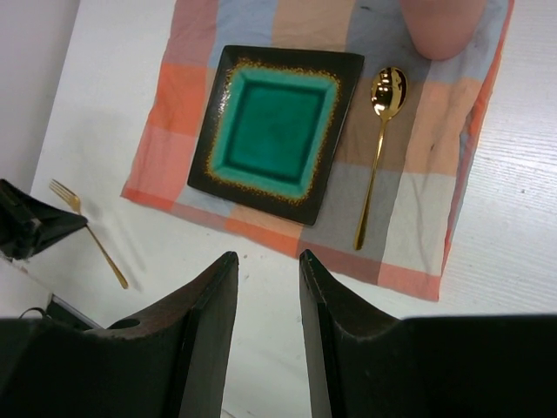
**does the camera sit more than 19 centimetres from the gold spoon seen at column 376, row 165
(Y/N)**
Y

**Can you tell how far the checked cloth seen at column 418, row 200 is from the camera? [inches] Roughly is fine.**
around 14 inches

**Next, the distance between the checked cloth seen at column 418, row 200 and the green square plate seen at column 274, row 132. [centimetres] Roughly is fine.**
around 20 centimetres

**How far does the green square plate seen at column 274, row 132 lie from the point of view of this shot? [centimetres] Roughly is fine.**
around 45 centimetres

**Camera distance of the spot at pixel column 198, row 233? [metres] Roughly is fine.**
around 0.50 metres

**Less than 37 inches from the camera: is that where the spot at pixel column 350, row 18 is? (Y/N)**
Y

